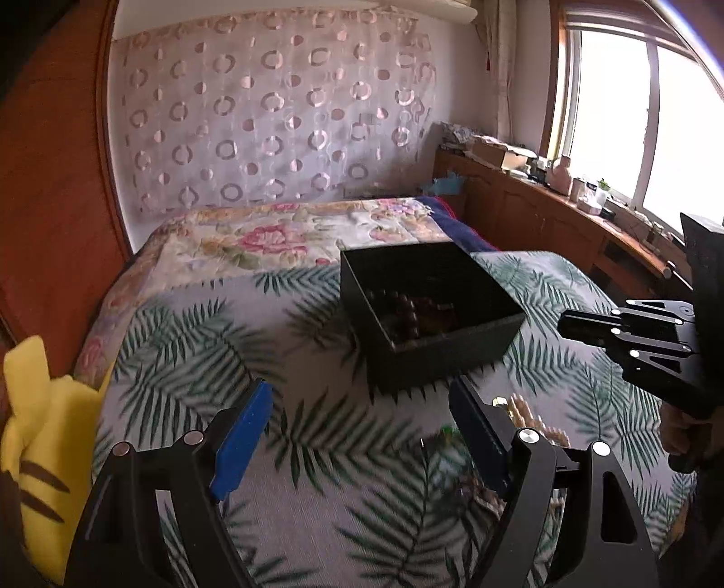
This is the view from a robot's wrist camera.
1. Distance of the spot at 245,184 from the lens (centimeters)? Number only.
169.8
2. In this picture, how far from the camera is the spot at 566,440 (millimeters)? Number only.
166
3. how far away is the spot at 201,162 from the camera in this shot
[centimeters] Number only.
147.7
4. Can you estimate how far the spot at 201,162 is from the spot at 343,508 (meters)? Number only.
2.054
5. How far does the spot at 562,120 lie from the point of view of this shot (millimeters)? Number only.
1226
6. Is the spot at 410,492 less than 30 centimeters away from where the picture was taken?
Yes
